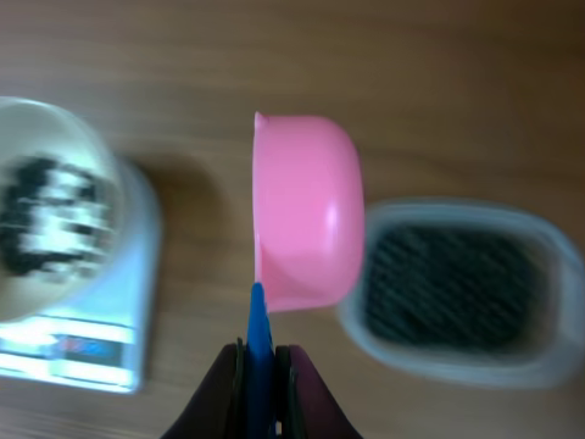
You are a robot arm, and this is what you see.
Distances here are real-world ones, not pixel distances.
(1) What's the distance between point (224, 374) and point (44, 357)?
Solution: roughly 355 mm
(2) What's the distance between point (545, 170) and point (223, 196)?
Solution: roughly 293 mm
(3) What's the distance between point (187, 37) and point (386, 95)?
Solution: roughly 208 mm
